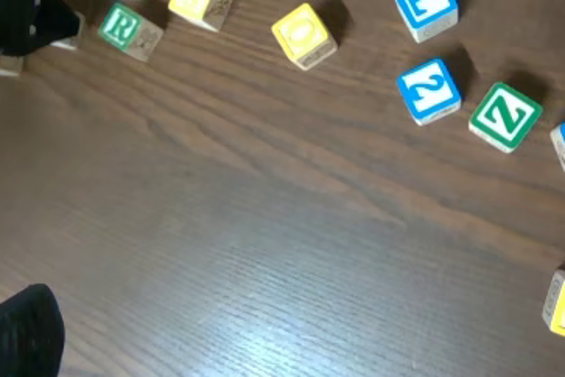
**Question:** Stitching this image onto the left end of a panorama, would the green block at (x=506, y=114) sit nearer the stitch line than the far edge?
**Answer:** Yes

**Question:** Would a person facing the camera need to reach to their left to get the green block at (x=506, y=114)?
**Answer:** Yes

